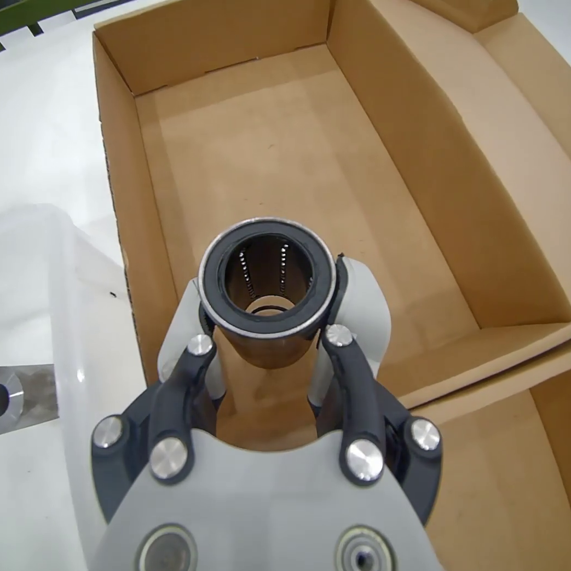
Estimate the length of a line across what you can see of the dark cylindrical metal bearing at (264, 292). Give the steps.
Physical size ≈ 5.3 cm
Endpoints: (220, 328), (325, 244)
Size in the image = √((325 - 220)² + (328 - 244)²) = 134 px
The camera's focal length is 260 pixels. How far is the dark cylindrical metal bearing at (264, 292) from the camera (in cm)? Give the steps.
Distance from the camera = focal length · physical size / size in the image = 260 · 5.3 / 134 = 10.3 cm
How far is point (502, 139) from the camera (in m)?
0.156
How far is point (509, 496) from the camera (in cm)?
14.8
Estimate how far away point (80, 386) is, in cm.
9.2
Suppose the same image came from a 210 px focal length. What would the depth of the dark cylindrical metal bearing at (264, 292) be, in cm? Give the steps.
Distance from the camera = focal length · physical size / size in the image = 210 · 5.3 / 134 = 8.3 cm
